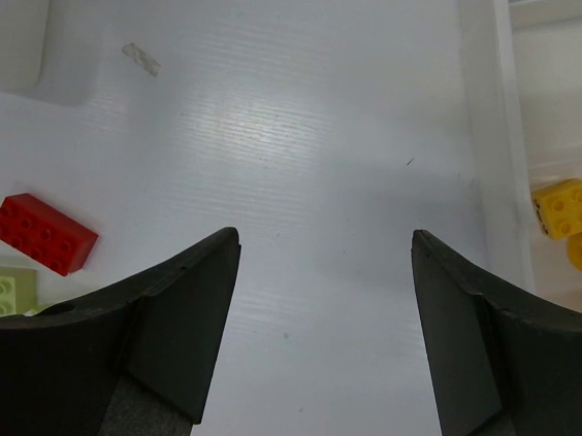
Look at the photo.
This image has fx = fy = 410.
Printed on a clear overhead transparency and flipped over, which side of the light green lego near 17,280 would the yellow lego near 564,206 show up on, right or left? left
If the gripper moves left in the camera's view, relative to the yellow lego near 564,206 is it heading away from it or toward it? away from it
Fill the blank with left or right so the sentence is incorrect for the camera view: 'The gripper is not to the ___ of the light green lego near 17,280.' right
